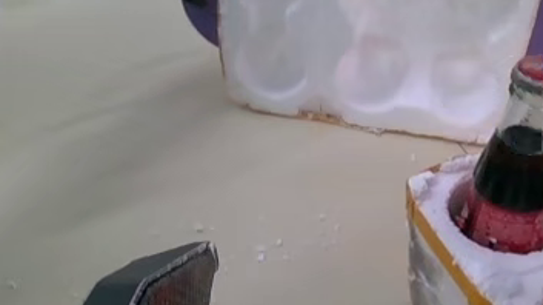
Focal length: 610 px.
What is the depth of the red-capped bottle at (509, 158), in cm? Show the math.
Physical span ~ 9.8 cm
Opposite edges: (503, 252), (517, 63)
Apparent span = sqrt((517 - 503)**2 + (252 - 63)**2) = 190 px
Distance = focal length * physical span / apparent span = 610 * 9.8 / 190 = 31.5 cm
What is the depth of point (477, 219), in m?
0.326
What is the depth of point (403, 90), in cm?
51.7
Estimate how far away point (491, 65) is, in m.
0.488
